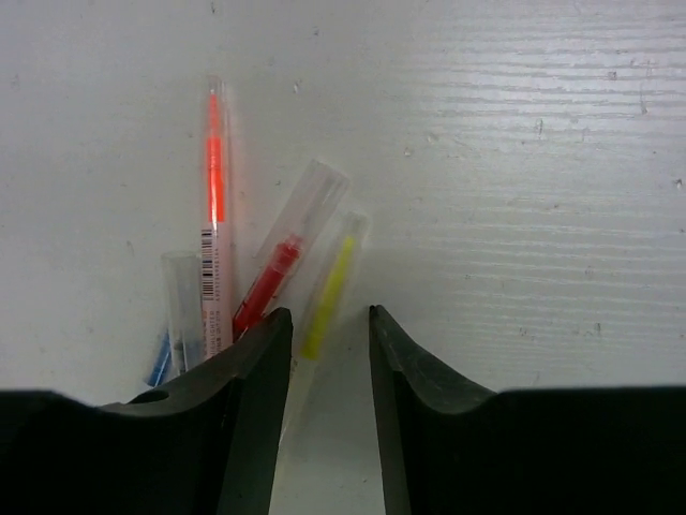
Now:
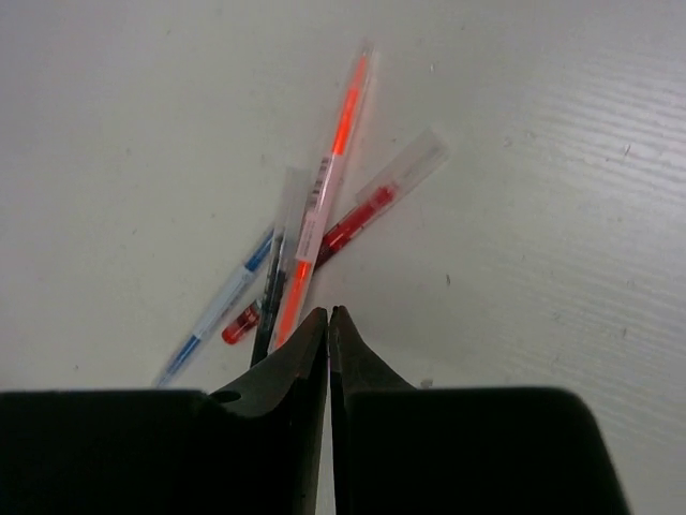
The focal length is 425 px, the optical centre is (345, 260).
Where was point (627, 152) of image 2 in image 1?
[541, 129]
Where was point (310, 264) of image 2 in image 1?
hidden
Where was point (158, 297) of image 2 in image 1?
hidden
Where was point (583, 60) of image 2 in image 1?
[463, 38]
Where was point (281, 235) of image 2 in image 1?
[180, 341]
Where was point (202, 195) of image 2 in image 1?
[69, 311]
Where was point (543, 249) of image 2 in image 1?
[486, 261]
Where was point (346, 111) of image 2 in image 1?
[210, 165]
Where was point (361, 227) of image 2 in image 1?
[273, 297]
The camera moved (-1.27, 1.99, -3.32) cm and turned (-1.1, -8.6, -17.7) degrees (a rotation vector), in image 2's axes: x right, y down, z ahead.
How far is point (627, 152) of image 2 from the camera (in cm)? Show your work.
In image 1: (541, 129)
Lens distortion: small
Without the rotation = (541, 129) rotated by (1.1, 8.6, 17.7) degrees = (662, 190)
Parallax in y = 190 - 152 = 38 px
Pixels from centre = 190 - 260 = -70 px
Depth = (focal length × move down - pixels from centre × move ahead) / parallax = (425 × 1.99 - (-70) × (-3.32)) / 38 = (845.75 - 232.4) / 38 = 613.35 / 38 = 16.1 cm
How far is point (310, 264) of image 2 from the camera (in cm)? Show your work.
In image 1: hidden, so can't triangulate
Depth ≈ 18.7 cm
